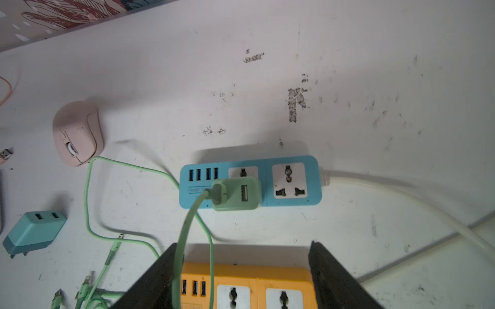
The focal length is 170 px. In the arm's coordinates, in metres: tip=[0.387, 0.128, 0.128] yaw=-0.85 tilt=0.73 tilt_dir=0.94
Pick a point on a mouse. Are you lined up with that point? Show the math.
Mouse: pixel (78, 136)
Where the gripper would land if it went straight down: (265, 223)
Gap right in the picture ≈ -0.272 m
Gap up in the picture ≈ 0.107 m
Picture right, in the arm's axes = (cos(yaw), sin(yaw)) = (cos(-0.85), sin(-0.85)) = (0.660, -0.751)
Picture up, in the arm's axes = (-sin(yaw), cos(yaw)) = (0.751, 0.660)
Move = gap right · picture right + gap up · picture up = -0.272 · (0.660, -0.751) + 0.107 · (0.751, 0.660) = (-0.099, 0.275) m
Target = tip + move = (0.387, 0.128) + (-0.099, 0.275) = (0.288, 0.403) m
Distance to move = √((-0.099)² + 0.275²) = 0.292 m
Lined up (within 0.02 m)? 0.292 ≥ 0.02, so no
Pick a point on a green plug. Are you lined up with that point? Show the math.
Green plug: pixel (234, 193)
Where the gripper would land if it went straight down: (265, 223)
Gap right in the picture ≈ -0.018 m
Gap up in the picture ≈ 0.030 m
Picture right, in the arm's axes = (cos(yaw), sin(yaw)) = (cos(-0.85), sin(-0.85)) = (0.660, -0.751)
Picture up, in the arm's axes = (-sin(yaw), cos(yaw)) = (0.751, 0.660)
Move = gap right · picture right + gap up · picture up = -0.018 · (0.660, -0.751) + 0.030 · (0.751, 0.660) = (0.011, 0.033) m
Target = tip + move = (0.387, 0.128) + (0.011, 0.033) = (0.398, 0.161) m
Distance to move = √(0.011² + 0.033²) = 0.035 m
Lined up (within 0.02 m)? 0.035 ≥ 0.02, so no
